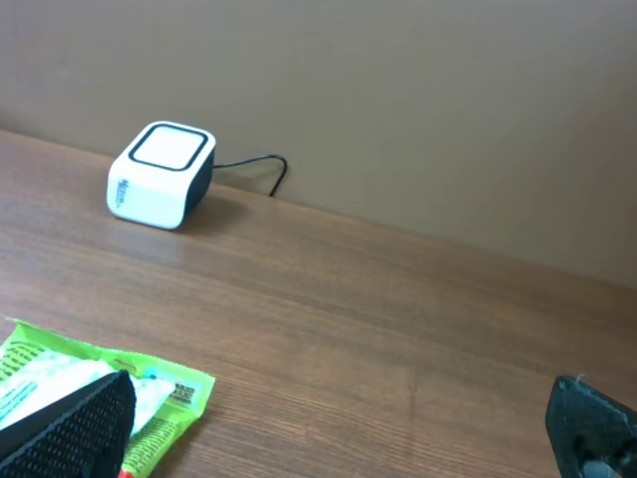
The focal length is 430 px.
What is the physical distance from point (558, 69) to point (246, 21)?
1.274 feet

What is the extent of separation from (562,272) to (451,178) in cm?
21.3

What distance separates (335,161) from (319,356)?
1.036ft

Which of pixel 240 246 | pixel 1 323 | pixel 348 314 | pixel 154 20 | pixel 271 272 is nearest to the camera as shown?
pixel 1 323

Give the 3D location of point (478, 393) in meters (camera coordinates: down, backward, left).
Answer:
(0.131, -0.356, -0.135)

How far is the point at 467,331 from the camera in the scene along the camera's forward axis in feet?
1.42

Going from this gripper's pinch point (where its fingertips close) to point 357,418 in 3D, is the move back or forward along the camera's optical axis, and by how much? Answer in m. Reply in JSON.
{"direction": "forward", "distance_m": 0.215}

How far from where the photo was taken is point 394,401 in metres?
0.33

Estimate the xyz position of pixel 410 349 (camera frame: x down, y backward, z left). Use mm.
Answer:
(101, -390, -85)

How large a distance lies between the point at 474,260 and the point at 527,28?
293mm

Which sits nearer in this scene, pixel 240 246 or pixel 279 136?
pixel 240 246

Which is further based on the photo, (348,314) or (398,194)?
(398,194)

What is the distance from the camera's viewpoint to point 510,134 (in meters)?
0.54

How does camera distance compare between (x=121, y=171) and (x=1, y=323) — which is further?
(x=121, y=171)

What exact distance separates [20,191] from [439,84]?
512 mm

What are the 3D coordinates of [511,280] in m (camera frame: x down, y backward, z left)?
(0.054, -0.546, -0.251)

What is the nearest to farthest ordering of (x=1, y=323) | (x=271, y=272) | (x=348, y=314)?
1. (x=1, y=323)
2. (x=348, y=314)
3. (x=271, y=272)

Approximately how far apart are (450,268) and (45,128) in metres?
0.61

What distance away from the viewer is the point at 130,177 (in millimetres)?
474

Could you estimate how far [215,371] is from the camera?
0.33m

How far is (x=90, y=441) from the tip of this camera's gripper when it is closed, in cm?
4.9

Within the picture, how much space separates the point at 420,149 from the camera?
0.57m

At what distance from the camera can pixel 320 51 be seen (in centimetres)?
54.1

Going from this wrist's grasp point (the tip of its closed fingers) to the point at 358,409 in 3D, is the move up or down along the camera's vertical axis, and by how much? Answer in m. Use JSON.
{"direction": "down", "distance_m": 0.092}

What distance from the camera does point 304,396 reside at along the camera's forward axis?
0.32 meters

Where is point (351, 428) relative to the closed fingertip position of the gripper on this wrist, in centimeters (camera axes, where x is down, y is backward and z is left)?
(9.9, -20.7, -1.8)

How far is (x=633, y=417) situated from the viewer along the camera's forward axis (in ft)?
0.23
